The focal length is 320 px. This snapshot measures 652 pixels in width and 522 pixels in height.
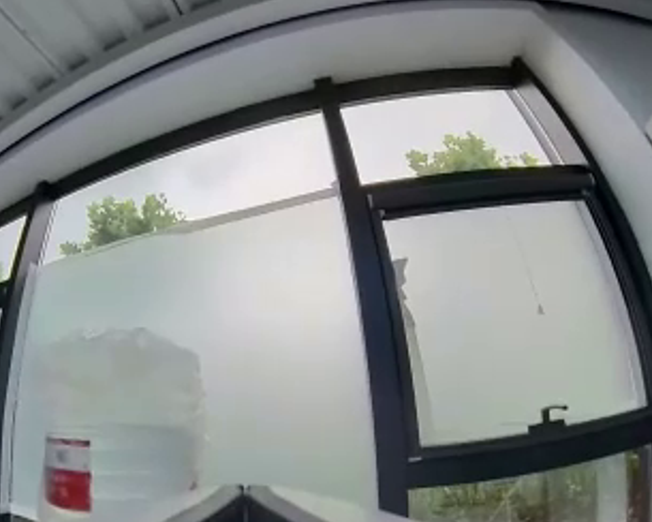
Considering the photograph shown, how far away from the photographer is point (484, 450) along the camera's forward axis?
2.403ft

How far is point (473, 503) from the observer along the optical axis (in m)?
0.72

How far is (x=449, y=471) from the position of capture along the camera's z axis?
28.33 inches

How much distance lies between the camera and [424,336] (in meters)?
0.90

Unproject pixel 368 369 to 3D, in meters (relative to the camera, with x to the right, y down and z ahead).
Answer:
(0.122, 0.286, 0.845)

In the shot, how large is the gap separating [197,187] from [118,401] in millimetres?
1168

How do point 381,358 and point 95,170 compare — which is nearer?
point 381,358

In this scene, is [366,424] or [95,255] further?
[95,255]

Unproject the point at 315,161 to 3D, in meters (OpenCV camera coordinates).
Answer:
(-0.035, -0.398, 1.305)

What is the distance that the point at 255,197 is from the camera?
1.25 meters

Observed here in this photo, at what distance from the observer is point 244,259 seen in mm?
1124

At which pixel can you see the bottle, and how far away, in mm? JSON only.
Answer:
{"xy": [107, 426], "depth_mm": 301}

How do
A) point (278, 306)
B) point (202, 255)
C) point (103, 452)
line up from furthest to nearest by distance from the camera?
point (202, 255) → point (278, 306) → point (103, 452)

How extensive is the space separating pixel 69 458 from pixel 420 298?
91.7 cm

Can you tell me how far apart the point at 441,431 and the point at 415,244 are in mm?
550

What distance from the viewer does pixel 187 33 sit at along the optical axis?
1188 mm

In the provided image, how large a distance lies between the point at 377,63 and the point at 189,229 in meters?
1.09

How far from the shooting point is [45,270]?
1257 mm
